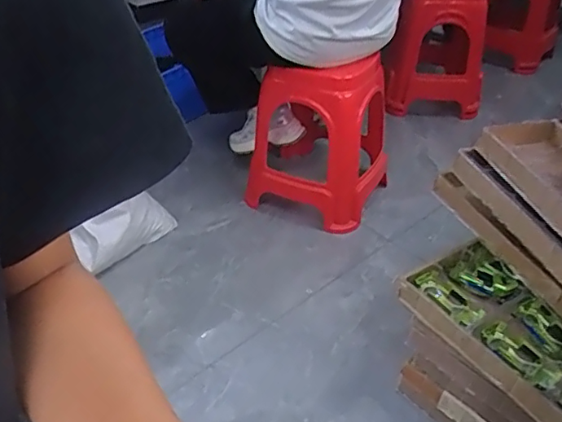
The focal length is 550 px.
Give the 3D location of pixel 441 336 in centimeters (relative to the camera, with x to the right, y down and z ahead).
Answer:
(28.3, 22.1, 96.1)

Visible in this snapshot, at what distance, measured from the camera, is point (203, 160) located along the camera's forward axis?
5.997 feet

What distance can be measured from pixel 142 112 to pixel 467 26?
1905 millimetres

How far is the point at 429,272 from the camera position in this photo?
3.353 feet

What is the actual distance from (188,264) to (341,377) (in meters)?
0.511

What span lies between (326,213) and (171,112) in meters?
1.320

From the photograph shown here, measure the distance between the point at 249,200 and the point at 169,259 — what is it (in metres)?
0.307

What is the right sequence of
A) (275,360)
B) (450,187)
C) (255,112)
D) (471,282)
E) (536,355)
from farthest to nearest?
(255,112) > (275,360) > (450,187) > (471,282) > (536,355)

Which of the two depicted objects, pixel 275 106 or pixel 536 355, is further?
pixel 275 106

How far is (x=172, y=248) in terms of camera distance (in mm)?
1526

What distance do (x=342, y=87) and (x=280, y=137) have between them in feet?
0.904

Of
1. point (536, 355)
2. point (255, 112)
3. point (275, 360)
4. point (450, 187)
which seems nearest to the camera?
point (536, 355)

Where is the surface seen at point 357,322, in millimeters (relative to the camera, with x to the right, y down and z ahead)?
(181, 262, 1287)

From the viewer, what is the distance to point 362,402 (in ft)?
3.803

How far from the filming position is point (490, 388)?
928mm

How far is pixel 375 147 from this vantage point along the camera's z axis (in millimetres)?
1649

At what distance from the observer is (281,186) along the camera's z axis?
1577mm

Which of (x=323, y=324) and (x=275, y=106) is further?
(x=275, y=106)

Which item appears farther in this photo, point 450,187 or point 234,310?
point 234,310

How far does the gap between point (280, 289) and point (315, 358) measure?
0.231m

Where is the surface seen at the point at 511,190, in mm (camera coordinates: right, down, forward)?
(397, -36, 943)

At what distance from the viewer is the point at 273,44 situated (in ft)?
4.458

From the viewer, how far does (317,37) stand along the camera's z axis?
1.258 metres
